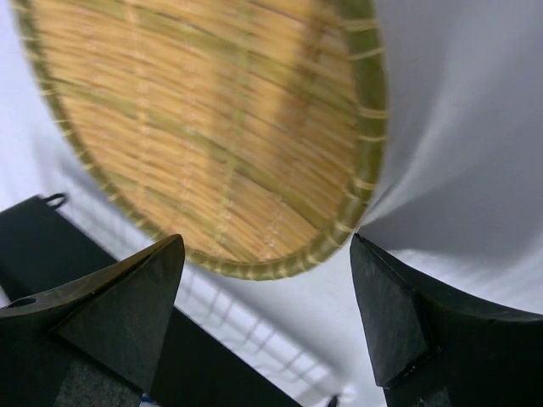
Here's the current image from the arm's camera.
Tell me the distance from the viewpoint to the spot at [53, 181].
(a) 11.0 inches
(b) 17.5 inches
a
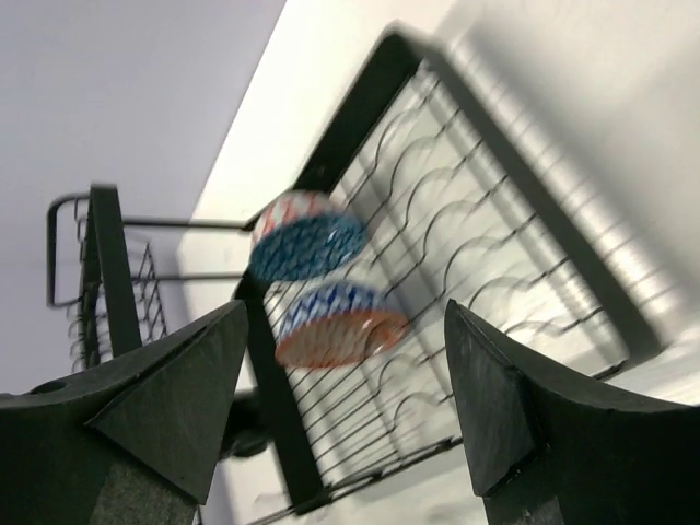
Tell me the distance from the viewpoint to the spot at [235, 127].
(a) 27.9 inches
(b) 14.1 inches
a
